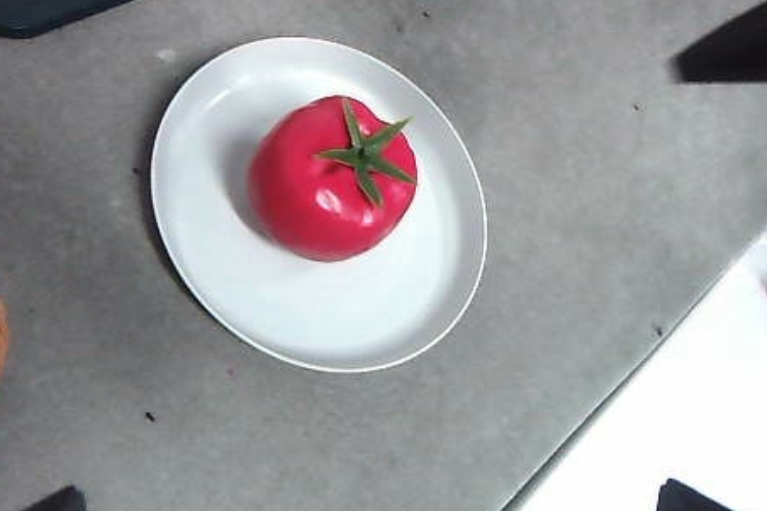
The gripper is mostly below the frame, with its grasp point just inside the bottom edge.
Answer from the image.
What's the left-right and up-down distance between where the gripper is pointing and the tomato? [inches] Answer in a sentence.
In the wrist camera view, aligning the jaws with the tomato takes a move of 0.8 inches to the left and 0.3 inches up.
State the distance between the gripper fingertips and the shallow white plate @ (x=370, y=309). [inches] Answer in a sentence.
The gap between the jaw tips and the shallow white plate is about 11.6 inches.
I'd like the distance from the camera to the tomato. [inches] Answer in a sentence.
Measured from the camera, the tomato is 14.3 inches away.
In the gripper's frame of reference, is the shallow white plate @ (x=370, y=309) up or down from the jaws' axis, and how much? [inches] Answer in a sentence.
For the arm to point straight at the shallow white plate @ (x=370, y=309), its up/down shift in the gripper's frame is 2.8 inches down.
